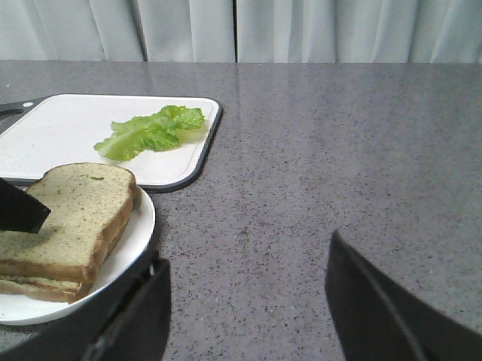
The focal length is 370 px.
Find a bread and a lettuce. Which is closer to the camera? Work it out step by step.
Bread: pixel (87, 195), depth ≈ 36.7 cm
Lettuce: pixel (153, 131), depth ≈ 50.3 cm
Comparison: 36.7 < 50.3
Closer: bread
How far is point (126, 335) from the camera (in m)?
0.080
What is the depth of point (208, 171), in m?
0.463
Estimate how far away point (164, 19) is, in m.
0.756
